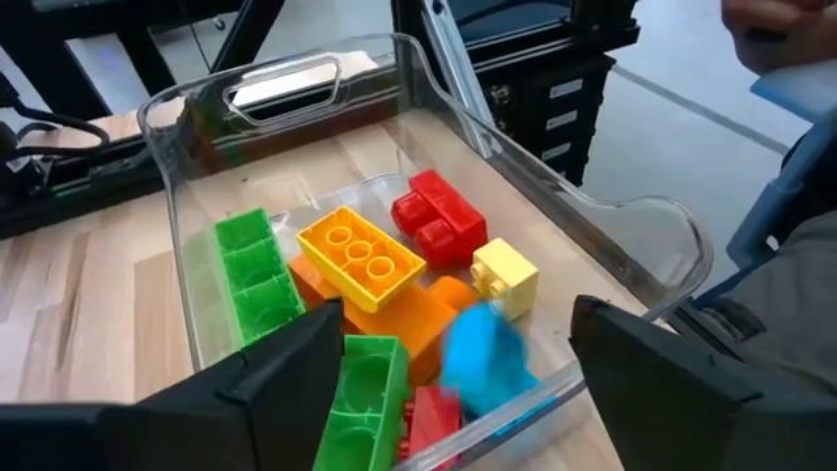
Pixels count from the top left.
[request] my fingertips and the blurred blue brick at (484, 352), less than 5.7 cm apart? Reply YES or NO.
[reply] NO
